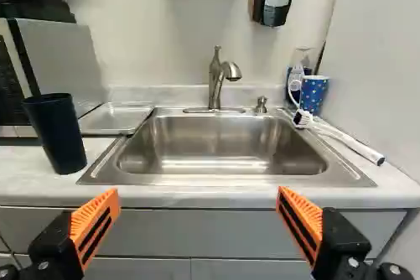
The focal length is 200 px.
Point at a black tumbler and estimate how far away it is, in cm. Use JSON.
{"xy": [57, 133], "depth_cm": 40.8}
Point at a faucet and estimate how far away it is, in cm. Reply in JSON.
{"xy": [215, 80], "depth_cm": 76.8}
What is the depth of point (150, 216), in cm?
42.7
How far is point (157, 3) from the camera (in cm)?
76.0
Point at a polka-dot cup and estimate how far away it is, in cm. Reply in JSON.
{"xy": [313, 95], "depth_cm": 73.1}
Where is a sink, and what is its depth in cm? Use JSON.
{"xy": [222, 143], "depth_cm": 84.0}
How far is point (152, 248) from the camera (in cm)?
48.3
